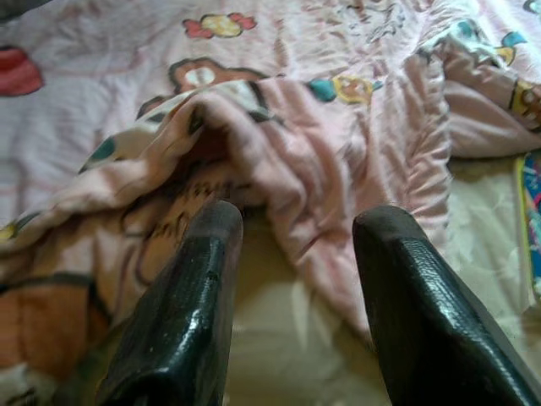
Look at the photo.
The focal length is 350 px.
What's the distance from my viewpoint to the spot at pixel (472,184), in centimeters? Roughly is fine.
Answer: 43 centimeters.
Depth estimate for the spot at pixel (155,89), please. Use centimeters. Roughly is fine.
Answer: 46 centimeters.
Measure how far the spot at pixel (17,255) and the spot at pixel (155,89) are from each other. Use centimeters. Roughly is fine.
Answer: 28 centimeters.
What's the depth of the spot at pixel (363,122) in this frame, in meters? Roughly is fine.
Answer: 0.39 meters.
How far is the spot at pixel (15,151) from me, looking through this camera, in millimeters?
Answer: 361 millimeters.
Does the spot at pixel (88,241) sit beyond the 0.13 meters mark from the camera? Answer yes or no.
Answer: Yes.
